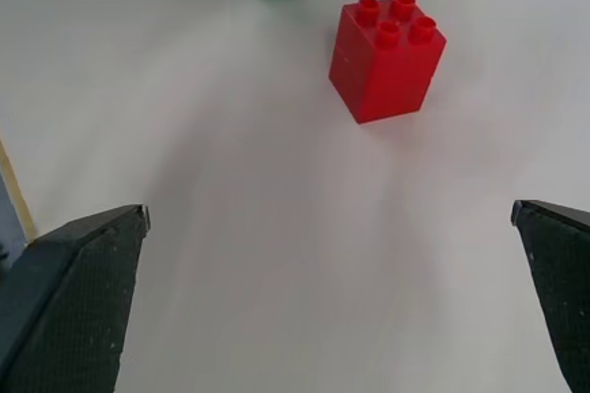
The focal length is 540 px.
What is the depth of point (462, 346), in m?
0.172
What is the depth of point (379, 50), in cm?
20.1
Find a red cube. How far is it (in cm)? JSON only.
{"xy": [390, 45], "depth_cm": 20.2}
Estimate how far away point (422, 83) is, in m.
0.225
